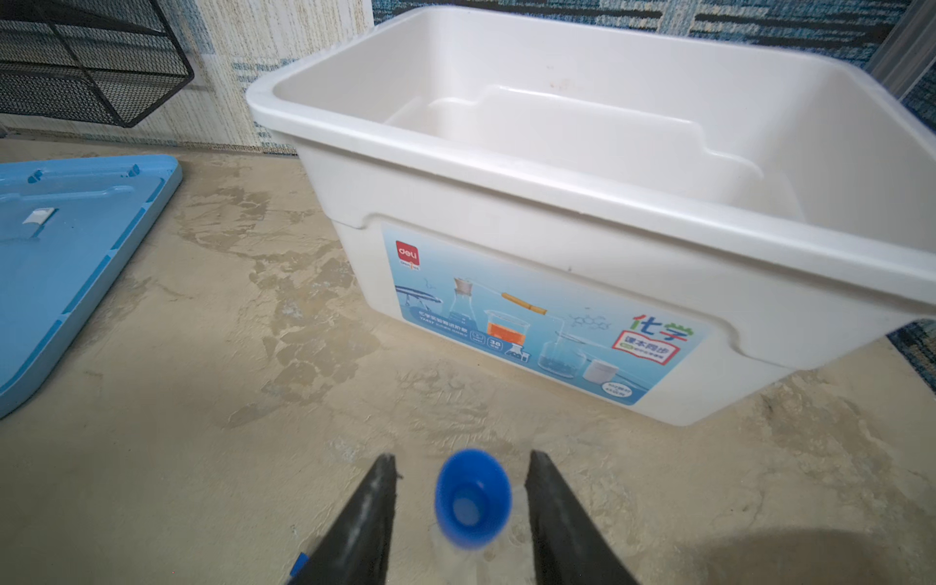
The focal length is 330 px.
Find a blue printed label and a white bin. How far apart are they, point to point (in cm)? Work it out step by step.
Blue printed label: at (602, 342), depth: about 19.2 cm
White bin: at (671, 204), depth: about 11.5 cm
Difference across the image: about 5.8 cm
Depth difference = 19.2 - 11.5 = 7.7 cm
Straight-line distance = sqrt(difference across the image^2 + depth difference^2) = sqrt(5.8^2 + 7.7^2) = 9.6 cm
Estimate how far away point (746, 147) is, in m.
0.270
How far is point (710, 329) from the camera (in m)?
0.154
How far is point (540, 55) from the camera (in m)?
0.288
